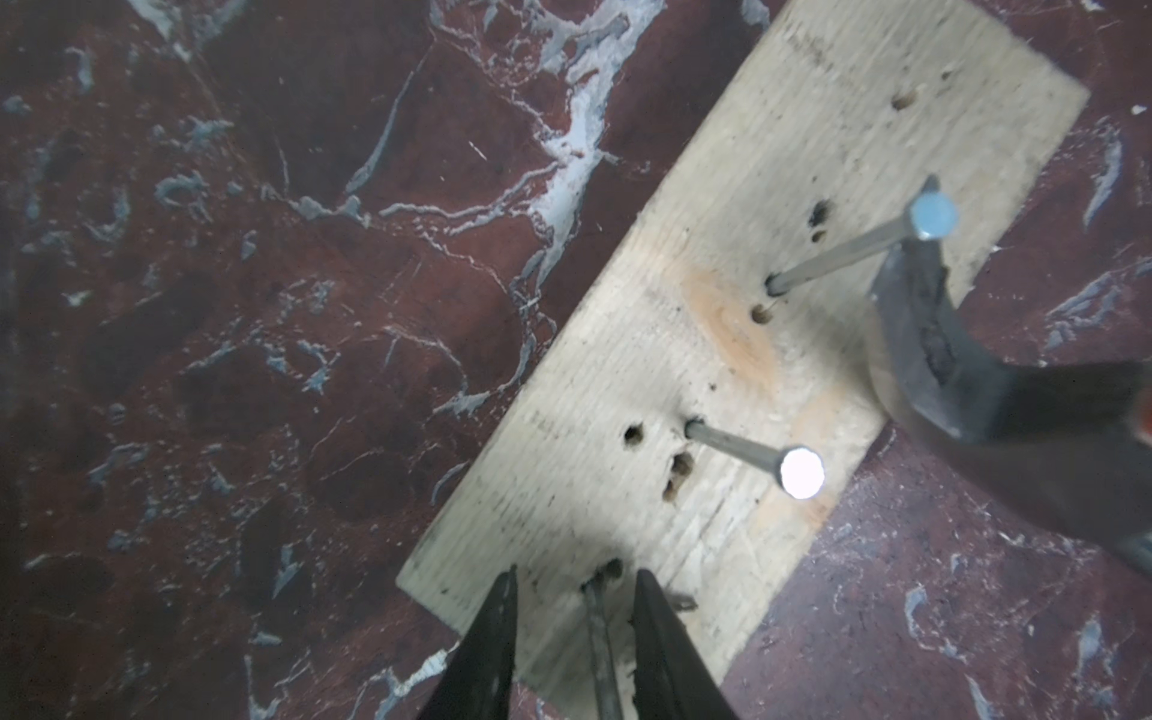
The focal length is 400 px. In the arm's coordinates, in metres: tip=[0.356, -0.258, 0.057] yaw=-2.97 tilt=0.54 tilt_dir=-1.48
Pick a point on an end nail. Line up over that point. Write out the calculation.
End nail: at (599, 629)
Spot straight below the gripper: (574, 579)
Error right in the image ≈ 0.006 m
Error up in the image ≈ -0.003 m
Image right, in the arm's axes = (cos(yaw), sin(yaw)) = (cos(-2.97), sin(-2.97)) = (-0.985, -0.171)
Image up, in the arm's axes = (-sin(yaw), cos(yaw)) = (0.171, -0.985)
Move = error right × image right + error up × image up = 0.006 × (-0.985, -0.171) + (-0.003) × (0.171, -0.985) = (-0.006, 0.002) m
Goal = tip + move = (0.356, -0.258) + (-0.006, 0.002) = (0.350, -0.256) m
Distance to move = √((-0.006)² + 0.002²) = 0.006 m
Lined up to begin with (within 0.02 m)? 0.006 < 0.02, so yes
